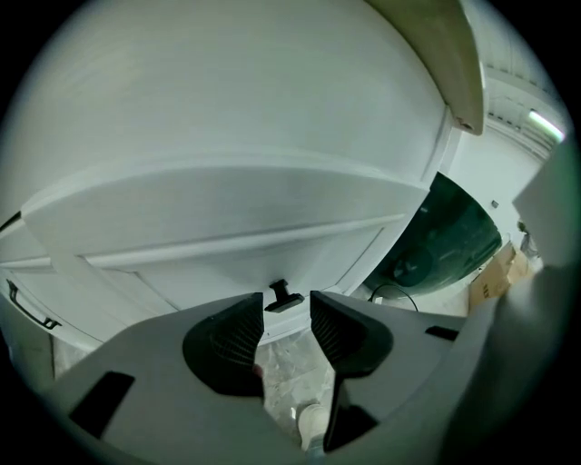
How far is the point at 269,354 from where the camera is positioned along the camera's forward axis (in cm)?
40.1

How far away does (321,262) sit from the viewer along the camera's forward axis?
0.121 m

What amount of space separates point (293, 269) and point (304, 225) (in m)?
0.043

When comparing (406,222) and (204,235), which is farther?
(406,222)

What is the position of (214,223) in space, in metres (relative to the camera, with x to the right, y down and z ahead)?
(-0.037, -0.003, 0.064)

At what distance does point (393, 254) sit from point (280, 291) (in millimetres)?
526

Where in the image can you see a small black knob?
[283, 293]

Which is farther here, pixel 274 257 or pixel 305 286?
pixel 305 286

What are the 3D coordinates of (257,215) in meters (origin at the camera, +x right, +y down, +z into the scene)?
(-0.017, -0.007, 0.073)

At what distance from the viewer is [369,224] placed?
0.112 metres

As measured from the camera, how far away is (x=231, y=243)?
0.077 meters

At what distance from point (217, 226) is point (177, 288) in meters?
0.064

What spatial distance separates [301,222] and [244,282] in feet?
0.215

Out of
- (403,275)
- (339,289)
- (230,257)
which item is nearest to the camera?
(230,257)

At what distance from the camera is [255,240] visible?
0.080 m

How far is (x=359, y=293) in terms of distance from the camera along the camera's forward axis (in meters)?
0.559

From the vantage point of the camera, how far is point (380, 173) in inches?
3.41

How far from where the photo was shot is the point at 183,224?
0.057 m
